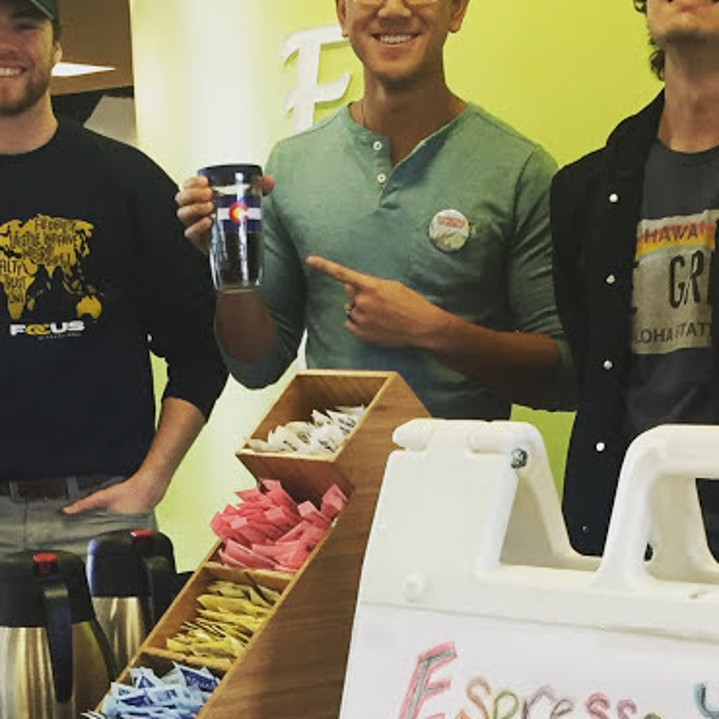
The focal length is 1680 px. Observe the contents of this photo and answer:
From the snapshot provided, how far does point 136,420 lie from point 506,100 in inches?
50.1

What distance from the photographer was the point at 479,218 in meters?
2.28

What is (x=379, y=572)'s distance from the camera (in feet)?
4.17

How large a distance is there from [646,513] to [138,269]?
4.57 feet

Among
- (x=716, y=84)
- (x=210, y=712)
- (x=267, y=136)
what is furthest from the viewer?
(x=267, y=136)

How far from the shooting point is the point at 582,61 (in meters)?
3.23

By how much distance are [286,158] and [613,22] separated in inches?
38.8

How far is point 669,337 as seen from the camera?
2091 mm

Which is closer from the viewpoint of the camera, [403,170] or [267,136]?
[403,170]

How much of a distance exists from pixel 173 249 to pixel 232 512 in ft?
2.96

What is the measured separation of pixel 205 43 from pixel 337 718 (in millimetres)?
2839

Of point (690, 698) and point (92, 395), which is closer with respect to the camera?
point (690, 698)

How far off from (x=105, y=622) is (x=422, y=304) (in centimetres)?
65

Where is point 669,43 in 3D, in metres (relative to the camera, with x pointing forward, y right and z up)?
(2.09, 0.38, 0.39)

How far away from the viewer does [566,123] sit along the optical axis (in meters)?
3.26

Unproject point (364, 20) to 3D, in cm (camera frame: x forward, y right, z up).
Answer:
(228, 1, 46)

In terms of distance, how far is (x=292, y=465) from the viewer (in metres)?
1.55

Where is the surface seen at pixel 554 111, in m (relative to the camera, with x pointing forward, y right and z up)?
(3.28, 0.38, 0.48)

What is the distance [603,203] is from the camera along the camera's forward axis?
7.02ft

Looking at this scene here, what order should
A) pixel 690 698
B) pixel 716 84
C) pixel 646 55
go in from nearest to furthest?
1. pixel 690 698
2. pixel 716 84
3. pixel 646 55

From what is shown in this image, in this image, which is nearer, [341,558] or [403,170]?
[341,558]

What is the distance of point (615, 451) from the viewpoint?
213cm

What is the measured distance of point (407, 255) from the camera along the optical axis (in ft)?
7.52
